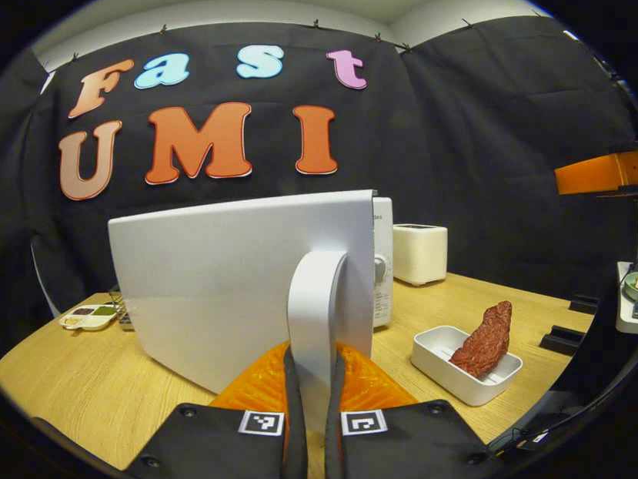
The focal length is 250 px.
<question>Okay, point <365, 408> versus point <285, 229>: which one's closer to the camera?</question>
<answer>Point <365, 408></answer>
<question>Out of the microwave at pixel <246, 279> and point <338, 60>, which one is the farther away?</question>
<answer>Point <338, 60></answer>
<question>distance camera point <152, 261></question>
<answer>Around 17.7 cm</answer>
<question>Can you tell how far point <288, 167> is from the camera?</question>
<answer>Around 83.4 cm</answer>
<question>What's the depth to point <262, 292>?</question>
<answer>Around 14.0 cm</answer>
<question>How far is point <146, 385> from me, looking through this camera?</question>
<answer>Around 21.3 cm</answer>
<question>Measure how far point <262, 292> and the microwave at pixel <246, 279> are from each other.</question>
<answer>Around 1.3 cm</answer>
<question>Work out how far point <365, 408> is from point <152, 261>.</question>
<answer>Around 19.9 cm</answer>
